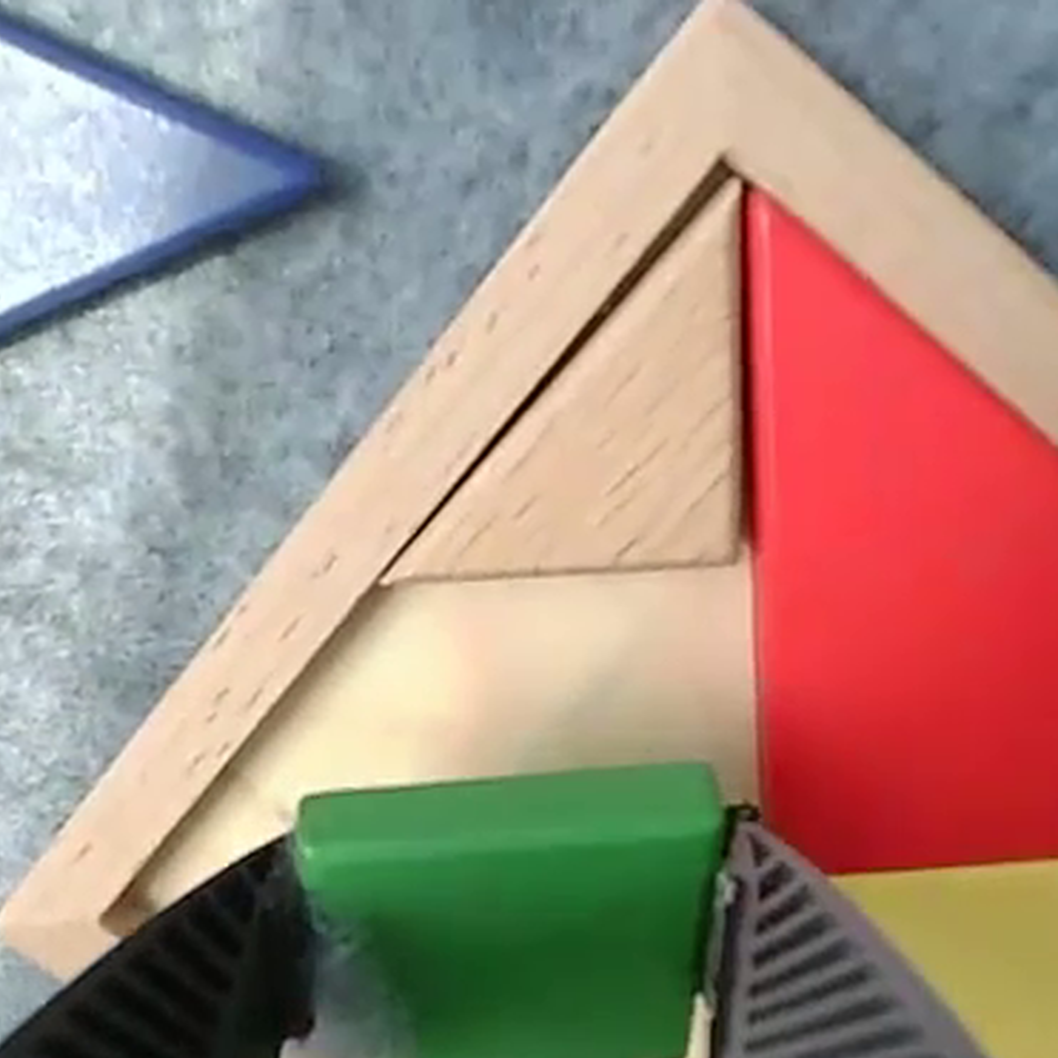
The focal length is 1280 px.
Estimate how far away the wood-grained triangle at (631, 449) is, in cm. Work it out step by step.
True size ~ 2.3 cm
Edge pixels: (551, 380), (739, 543)
Apparent size = sqrt((739 - 551)**2 + (543 - 380)**2) = 249 px
Distance from the camera = focal length * true size / apparent size = 1280 * 2.3 / 249 = 11.8 cm
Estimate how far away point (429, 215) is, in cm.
12.3
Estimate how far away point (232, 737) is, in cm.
13.5
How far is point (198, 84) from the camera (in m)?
0.12
